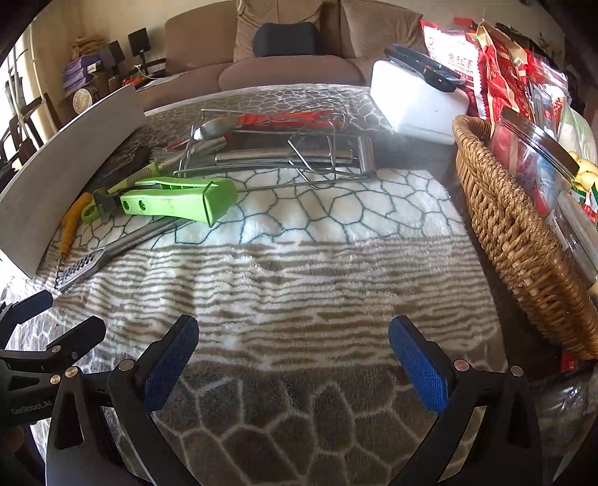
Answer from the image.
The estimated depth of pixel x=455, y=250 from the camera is 149 millimetres.
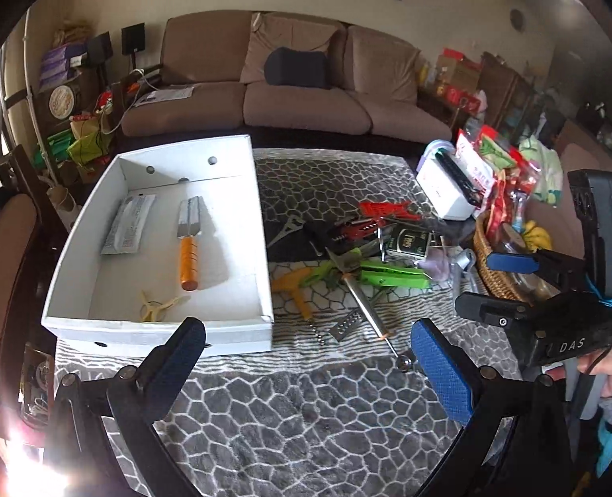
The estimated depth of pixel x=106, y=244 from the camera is 341 millimetres.
